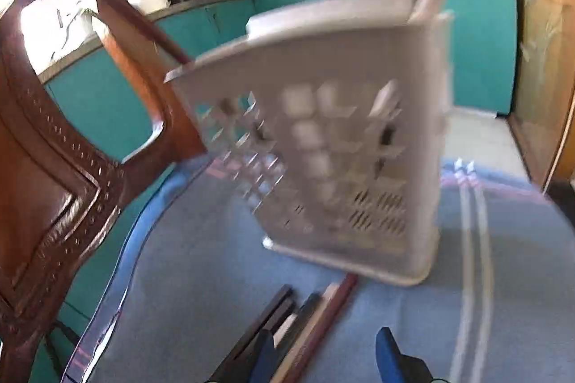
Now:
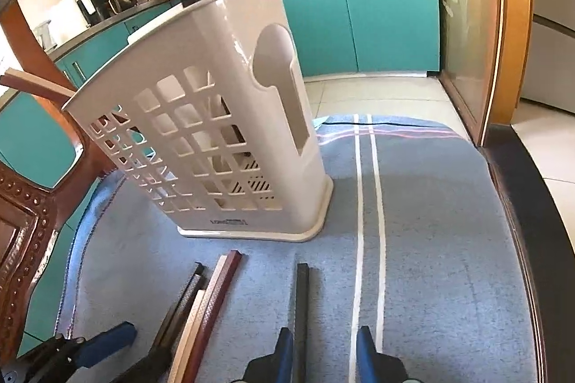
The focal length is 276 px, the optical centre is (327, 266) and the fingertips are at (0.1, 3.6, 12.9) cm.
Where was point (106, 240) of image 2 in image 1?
[175, 231]
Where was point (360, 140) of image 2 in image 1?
[466, 191]
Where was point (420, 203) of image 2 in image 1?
[522, 270]
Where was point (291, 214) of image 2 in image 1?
[409, 259]
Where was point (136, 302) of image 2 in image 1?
[204, 308]
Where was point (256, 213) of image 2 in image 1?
[371, 249]
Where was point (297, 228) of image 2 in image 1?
[408, 273]
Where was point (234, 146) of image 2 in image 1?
[389, 180]
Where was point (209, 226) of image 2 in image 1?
[306, 248]
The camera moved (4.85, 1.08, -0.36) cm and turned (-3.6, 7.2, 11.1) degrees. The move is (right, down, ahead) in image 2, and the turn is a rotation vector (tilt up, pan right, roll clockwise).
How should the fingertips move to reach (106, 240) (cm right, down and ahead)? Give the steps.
Same point in image 1: (175, 231)
Lens distortion: too large to triangulate
Depth: about 22.4 cm
Right of the camera: about -23.5 cm
Down from the camera: about -2.8 cm
Offset = (right, down, depth) - fingertips = (-23.5, -2.8, 22.4) - (0.1, 3.6, 12.9) = (-23.6, -6.4, 9.5) cm
Between the fingers? no
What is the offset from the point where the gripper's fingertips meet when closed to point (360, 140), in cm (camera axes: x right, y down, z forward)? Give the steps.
Same point in image 1: (466, 191)
Lens distortion: too large to triangulate
Depth: about 21.9 cm
Right of the camera: about 2.9 cm
Down from the camera: about -10.9 cm
Offset = (right, down, depth) - fingertips = (2.9, -10.9, 21.9) - (0.1, 3.6, 12.9) = (2.8, -14.5, 9.0) cm
Between the fingers? no
